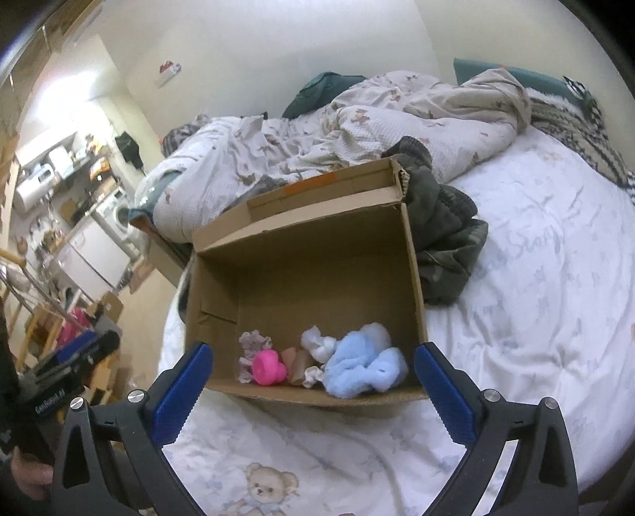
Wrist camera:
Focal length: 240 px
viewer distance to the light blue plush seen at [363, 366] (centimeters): 21.3
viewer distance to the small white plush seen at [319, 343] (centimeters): 27.5
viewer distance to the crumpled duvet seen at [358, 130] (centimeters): 45.3
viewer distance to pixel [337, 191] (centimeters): 40.8
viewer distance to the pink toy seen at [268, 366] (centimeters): 28.2
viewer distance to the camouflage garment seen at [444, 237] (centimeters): 28.9
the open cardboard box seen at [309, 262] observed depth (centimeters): 36.0
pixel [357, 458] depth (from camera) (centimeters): 21.2
